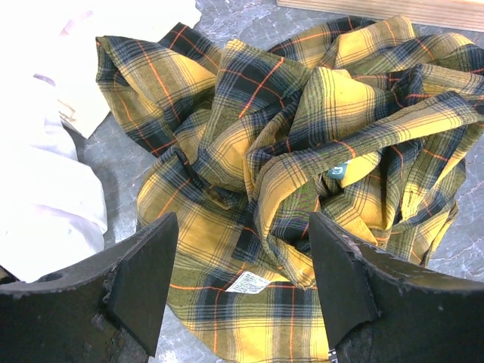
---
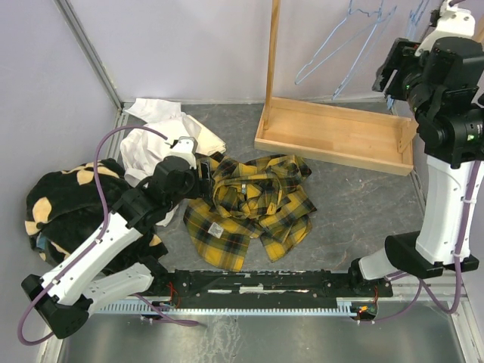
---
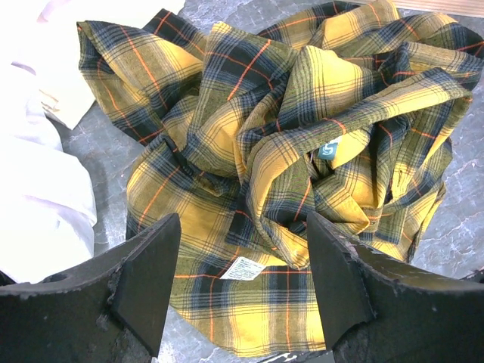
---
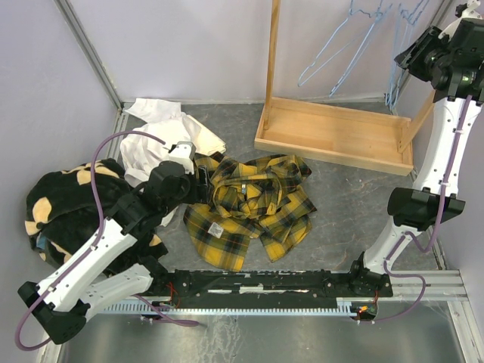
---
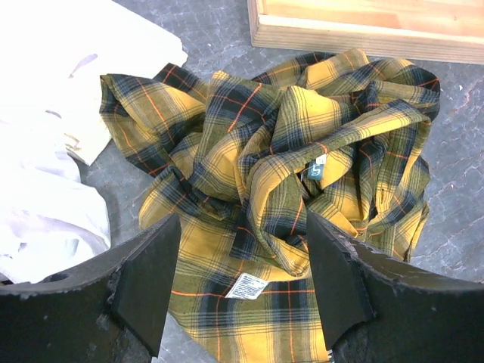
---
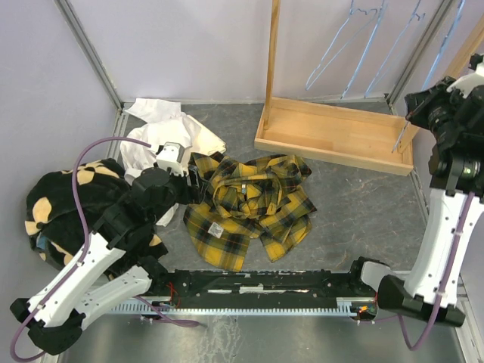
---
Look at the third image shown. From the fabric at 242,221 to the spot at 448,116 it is 20.9 centimeters.
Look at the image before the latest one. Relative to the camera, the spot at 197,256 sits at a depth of 32.4 centimeters.
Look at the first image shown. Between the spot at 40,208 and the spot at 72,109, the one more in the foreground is the spot at 40,208.
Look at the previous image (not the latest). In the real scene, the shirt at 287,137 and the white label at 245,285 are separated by 17.2 centimeters, point to point.
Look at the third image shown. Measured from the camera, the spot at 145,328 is 9.7 centimeters away.
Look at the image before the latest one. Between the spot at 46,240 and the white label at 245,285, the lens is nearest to the spot at 46,240.
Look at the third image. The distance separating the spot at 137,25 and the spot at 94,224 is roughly 23.5 centimeters.
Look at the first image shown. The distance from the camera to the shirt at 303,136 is 24.9 centimeters.
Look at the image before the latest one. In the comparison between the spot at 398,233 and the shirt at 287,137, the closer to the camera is the shirt at 287,137.
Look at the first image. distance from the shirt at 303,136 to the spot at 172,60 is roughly 16.4 centimeters
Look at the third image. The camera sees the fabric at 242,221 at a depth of 26.1 centimeters.
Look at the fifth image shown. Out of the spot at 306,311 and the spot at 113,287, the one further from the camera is the spot at 306,311.
